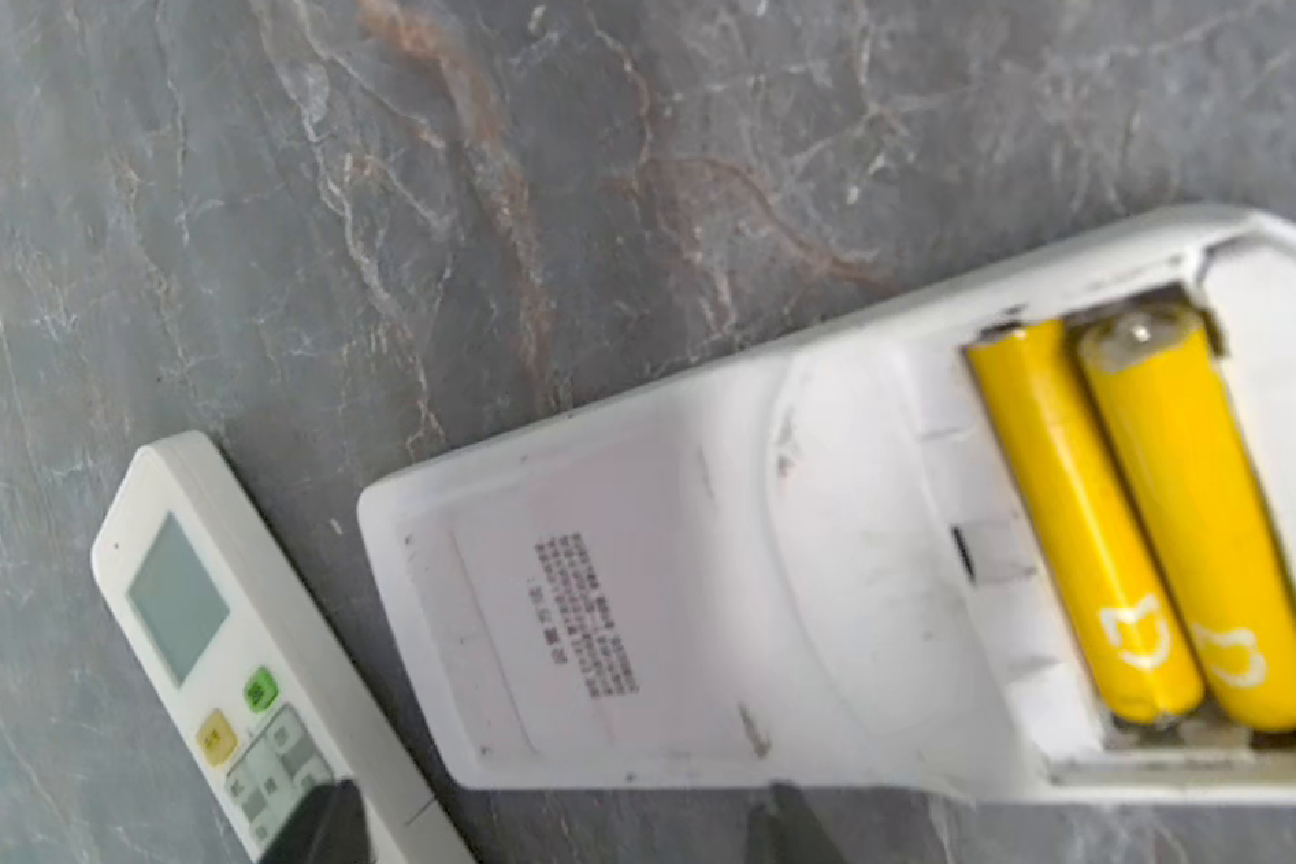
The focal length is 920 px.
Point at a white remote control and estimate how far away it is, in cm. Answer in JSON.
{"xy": [706, 607], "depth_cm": 13.0}
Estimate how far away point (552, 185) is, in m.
0.150
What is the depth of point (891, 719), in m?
0.114
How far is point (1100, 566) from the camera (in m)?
0.100
